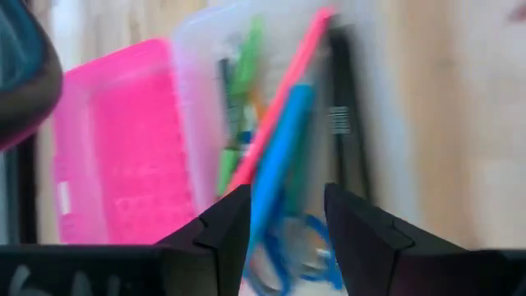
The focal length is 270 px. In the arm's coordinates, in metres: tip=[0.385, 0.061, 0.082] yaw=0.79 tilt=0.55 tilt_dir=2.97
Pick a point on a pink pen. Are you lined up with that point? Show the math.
Pink pen: pixel (283, 90)
Spot straight below the gripper: (319, 188)
Offset right in the picture ~ -0.020 m
Offset up in the picture ~ 0.066 m
Picture right, in the arm's axes = (cos(yaw), sin(yaw)) = (cos(0.79), sin(0.79)) = (0.704, 0.710)
Picture up, in the arm's axes = (-sin(yaw), cos(yaw)) = (-0.710, 0.704)
Move = offset right * picture right + offset up * picture up = -0.020 * (0.704, 0.710) + 0.066 * (-0.710, 0.704) = (-0.061, 0.032) m
New position = tip + move = (0.385, 0.061) + (-0.061, 0.032) = (0.324, 0.093) m
Distance to move = sqrt((-0.061)**2 + 0.032**2) = 0.069 m
Lined up (within 0.02 m)? 0.069 >= 0.02, so no
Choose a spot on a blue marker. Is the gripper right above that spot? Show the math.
Blue marker: pixel (279, 164)
Spot straight below the gripper: (319, 188)
Offset right in the picture ~ -0.023 m
Offset up in the picture ~ 0.016 m
Picture right, in the arm's axes = (cos(yaw), sin(yaw)) = (cos(0.79), sin(0.79)) = (0.704, 0.710)
Picture up, in the arm's axes = (-sin(yaw), cos(yaw)) = (-0.710, 0.704)
Move = offset right * picture right + offset up * picture up = -0.023 * (0.704, 0.710) + 0.016 * (-0.710, 0.704) = (-0.028, -0.005) m
New position = tip + move = (0.385, 0.061) + (-0.028, -0.005) = (0.357, 0.056) m
Distance to move = sqrt((-0.028)**2 + (-0.005)**2) = 0.028 m
Lined up (within 0.02 m)? 0.028 >= 0.02, so no
